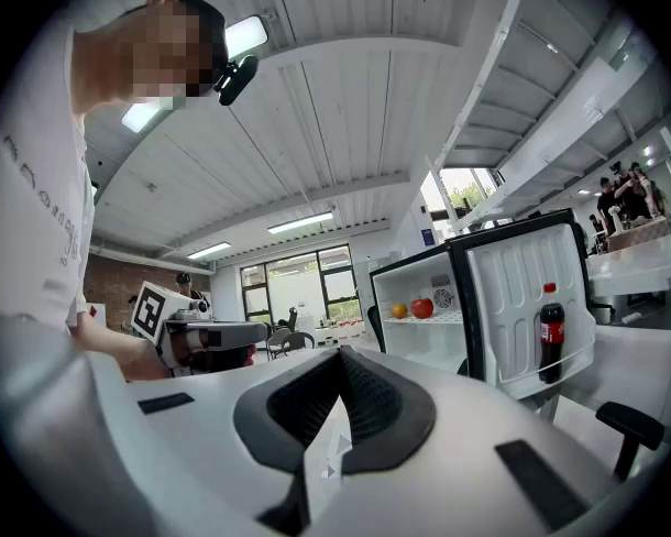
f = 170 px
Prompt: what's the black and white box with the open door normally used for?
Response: it's a mini fridge, used for keeping food and drinks cold.

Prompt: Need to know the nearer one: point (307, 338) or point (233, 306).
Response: Point (307, 338)

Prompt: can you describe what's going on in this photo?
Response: it's a wide fisheye view of a bright indoor space with a white ceiling and long lights. a mini fridge stands open with some fruit and a dark drink inside, and a person in a white shirt is close by on the left. a few other people are further back in the room.

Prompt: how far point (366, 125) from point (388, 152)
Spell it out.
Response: Fifty-seven centimetres

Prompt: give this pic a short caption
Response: an open mini fridge in a bright workspace, seen from a gripper's camera.

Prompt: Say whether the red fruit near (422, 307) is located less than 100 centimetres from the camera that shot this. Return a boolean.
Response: True

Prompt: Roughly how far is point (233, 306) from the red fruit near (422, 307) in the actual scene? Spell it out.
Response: Four hundred ninety-three centimetres

